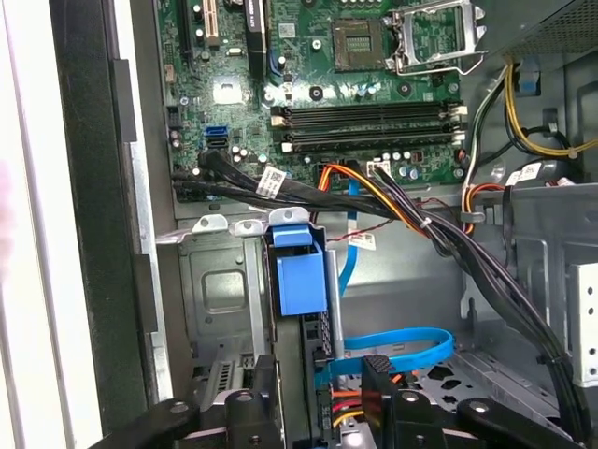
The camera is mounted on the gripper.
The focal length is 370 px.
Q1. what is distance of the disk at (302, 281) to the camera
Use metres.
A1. Estimated at 0.166 metres.

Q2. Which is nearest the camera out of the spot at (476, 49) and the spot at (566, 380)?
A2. Should be the spot at (566, 380).

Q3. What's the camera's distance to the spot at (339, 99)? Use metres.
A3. 0.305 metres.

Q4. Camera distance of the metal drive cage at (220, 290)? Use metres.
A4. 0.315 metres, roughly.

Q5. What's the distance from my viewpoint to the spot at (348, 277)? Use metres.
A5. 0.259 metres or so.

